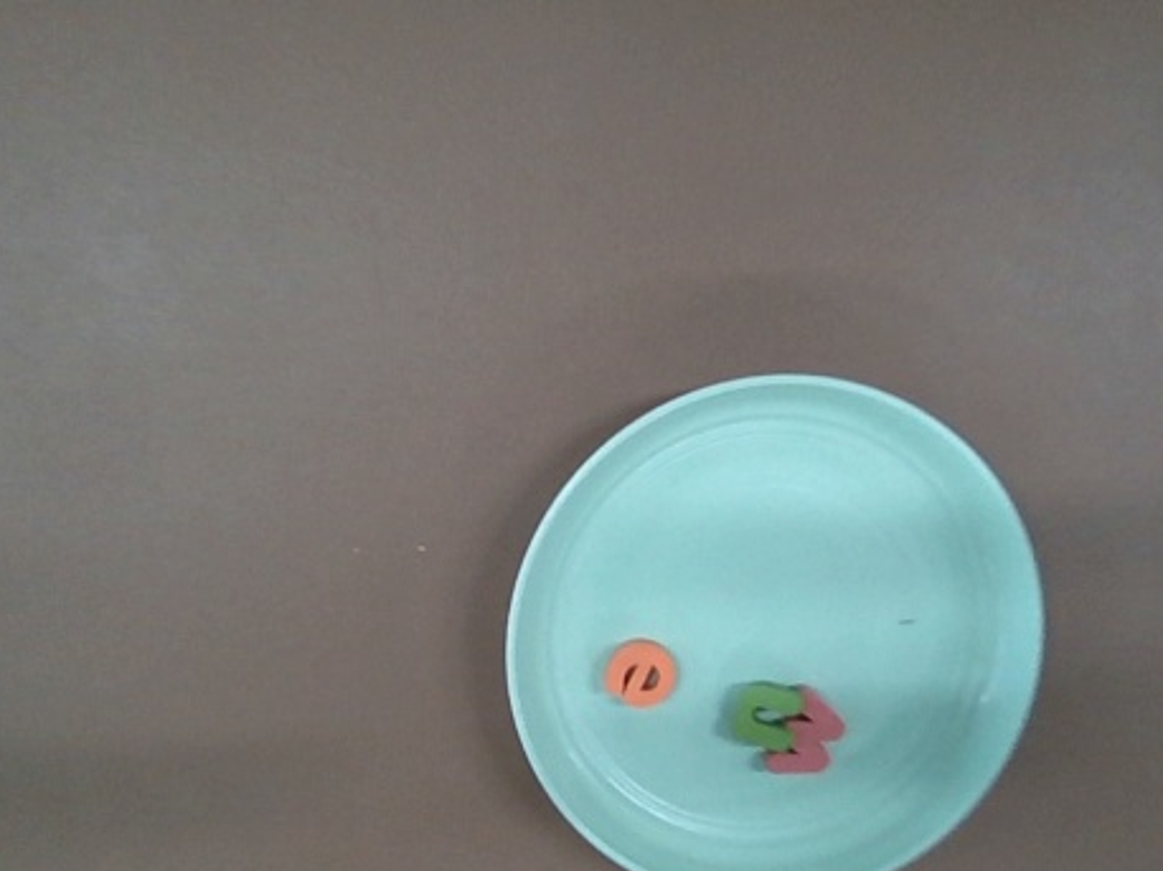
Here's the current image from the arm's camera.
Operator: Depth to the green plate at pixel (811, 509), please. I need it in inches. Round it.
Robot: 14 inches.
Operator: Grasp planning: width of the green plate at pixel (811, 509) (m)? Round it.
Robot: 0.20 metres.
